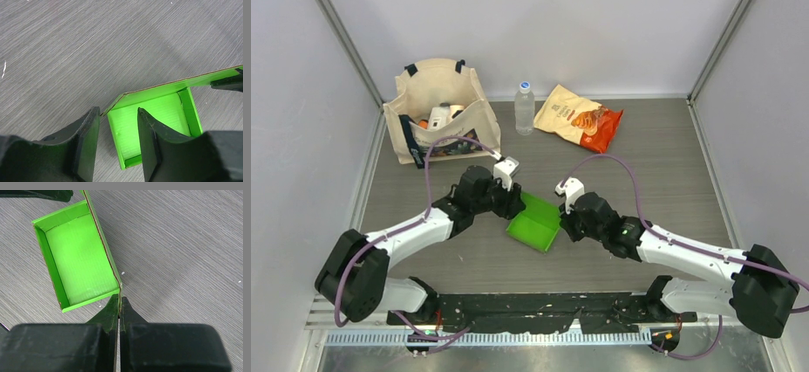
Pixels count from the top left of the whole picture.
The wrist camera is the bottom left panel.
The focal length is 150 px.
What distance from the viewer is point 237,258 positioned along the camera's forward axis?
218mm

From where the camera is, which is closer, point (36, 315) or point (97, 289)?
point (97, 289)

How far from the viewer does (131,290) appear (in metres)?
0.227

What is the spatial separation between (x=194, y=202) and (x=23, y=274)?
0.954ft

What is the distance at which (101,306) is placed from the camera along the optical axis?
230 mm

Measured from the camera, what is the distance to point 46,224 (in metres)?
0.204

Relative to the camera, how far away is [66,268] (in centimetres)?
21.6

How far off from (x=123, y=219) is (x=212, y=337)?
0.740 feet

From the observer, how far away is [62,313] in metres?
0.233

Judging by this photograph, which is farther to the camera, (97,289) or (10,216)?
(10,216)

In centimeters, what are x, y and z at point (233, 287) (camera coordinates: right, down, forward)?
(16.5, 1.0, 21.7)

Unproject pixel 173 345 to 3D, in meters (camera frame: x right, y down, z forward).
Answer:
(0.011, 0.014, 0.031)

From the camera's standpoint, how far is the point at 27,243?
23.9 cm

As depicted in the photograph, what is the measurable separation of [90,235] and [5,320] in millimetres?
196

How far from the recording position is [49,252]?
0.213 meters

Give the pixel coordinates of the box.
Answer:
[80,258]
